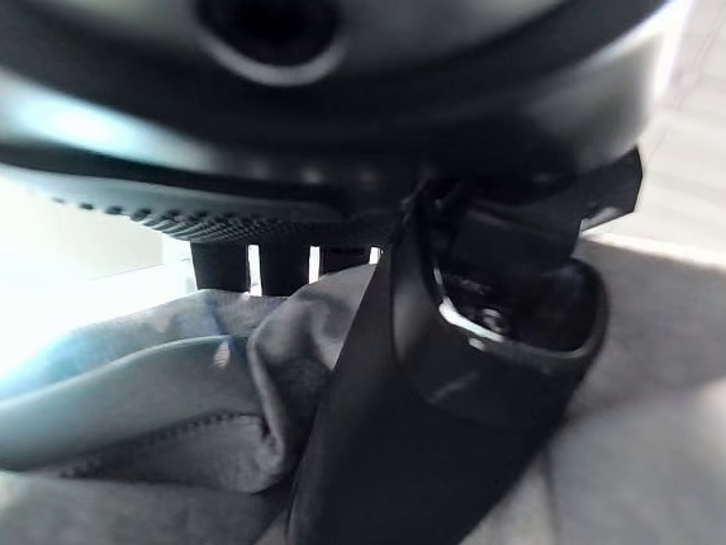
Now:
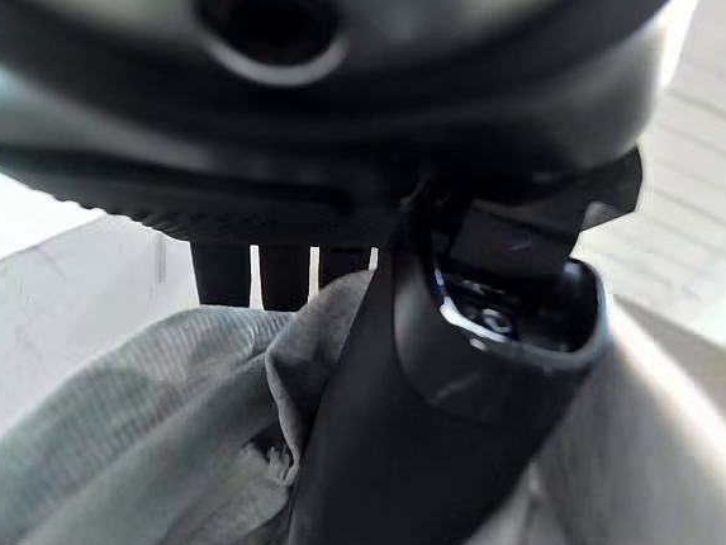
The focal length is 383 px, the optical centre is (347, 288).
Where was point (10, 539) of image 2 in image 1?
out of view
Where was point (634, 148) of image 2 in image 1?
on the gripper
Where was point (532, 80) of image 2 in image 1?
on the gripper
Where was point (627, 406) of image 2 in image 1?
moved
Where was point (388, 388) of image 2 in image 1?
on the gripper
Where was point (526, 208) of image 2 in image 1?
on the gripper
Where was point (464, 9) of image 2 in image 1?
on the gripper
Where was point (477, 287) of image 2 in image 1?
on the gripper
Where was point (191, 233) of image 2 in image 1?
on the gripper
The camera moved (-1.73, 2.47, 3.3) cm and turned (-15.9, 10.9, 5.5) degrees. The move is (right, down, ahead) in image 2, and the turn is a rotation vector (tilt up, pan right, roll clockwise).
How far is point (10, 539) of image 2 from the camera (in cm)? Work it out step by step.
In image 1: out of view, so can't triangulate
Depth by eye ≈ 8.7 cm
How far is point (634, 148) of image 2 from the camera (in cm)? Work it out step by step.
In image 1: it moves with the camera, so can't triangulate
Depth by eye ≈ 6.5 cm
